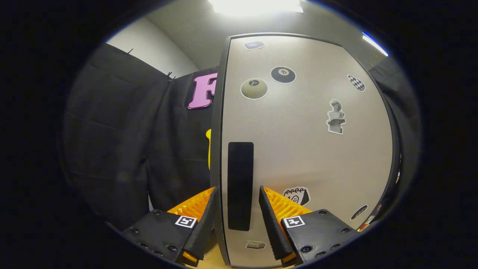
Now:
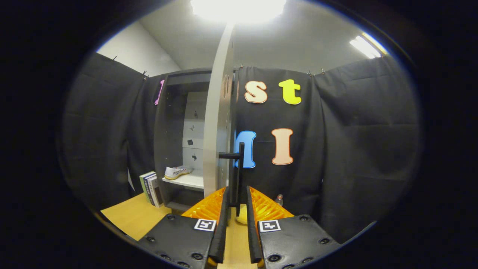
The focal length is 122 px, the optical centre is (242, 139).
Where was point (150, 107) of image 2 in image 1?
[180, 112]
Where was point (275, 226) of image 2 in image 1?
on the gripper
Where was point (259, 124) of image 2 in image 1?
hidden
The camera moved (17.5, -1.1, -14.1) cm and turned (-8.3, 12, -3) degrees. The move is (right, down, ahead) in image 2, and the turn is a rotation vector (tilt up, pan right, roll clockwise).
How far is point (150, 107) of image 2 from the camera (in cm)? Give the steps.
Match in image 1: (180, 112)
Lens distortion: too large to triangulate
Estimated depth ≈ 59.3 cm
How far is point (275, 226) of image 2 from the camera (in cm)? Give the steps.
Match in image 1: it moves with the camera, so can't triangulate
Estimated depth ≈ 5.7 cm
